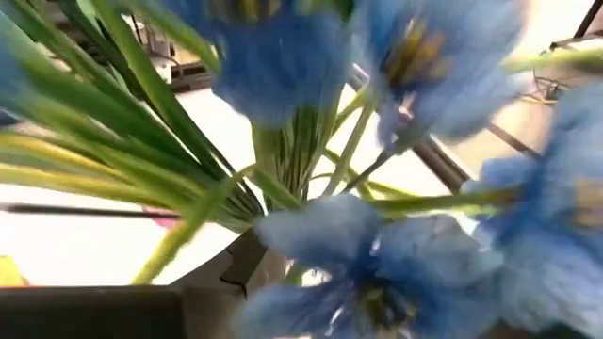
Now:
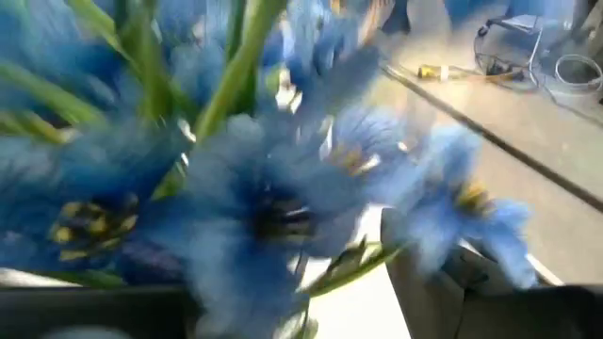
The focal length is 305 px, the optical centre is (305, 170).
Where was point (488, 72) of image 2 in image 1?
[548, 97]
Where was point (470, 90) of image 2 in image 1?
[526, 115]
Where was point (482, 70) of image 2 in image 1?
[542, 94]
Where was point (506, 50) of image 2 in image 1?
[573, 75]
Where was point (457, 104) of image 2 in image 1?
[510, 127]
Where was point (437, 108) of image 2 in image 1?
[487, 130]
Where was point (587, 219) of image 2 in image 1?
out of view
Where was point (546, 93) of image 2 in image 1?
out of view
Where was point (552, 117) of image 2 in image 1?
out of view
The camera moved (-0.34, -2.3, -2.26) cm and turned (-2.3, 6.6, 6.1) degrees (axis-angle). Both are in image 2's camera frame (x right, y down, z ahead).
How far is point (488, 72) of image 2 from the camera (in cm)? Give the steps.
In image 1: (548, 97)
Lens distortion: small
With the camera's turn undone = (548, 97) rotated by (2.3, -6.6, -6.1) degrees = (489, 68)
Disparity in y = 68 − 72 = -4 px, too small to triangulate
Depth ≈ 224.8 cm
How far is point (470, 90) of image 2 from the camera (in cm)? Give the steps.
In image 1: (526, 115)
Lens distortion: small
With the camera's turn undone = (526, 115) rotated by (2.3, -6.6, -6.1) degrees = (471, 87)
Disparity in y = 87 − 90 = -3 px, too small to triangulate
Depth ≈ 212.4 cm
